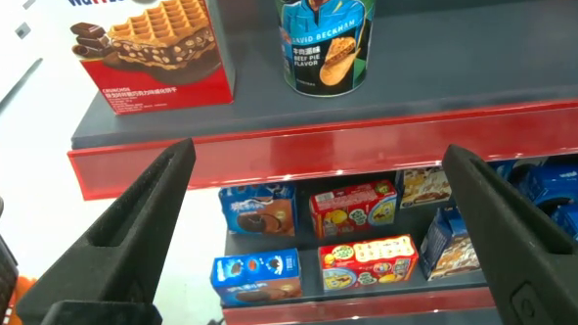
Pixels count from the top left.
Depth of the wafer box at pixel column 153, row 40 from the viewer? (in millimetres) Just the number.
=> 210
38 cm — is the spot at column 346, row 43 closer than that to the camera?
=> Yes
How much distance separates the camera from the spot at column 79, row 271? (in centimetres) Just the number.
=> 7.1
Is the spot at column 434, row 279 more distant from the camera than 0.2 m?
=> Yes
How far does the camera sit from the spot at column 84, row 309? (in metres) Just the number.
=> 0.061
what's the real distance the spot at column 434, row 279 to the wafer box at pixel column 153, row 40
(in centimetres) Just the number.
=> 52.3
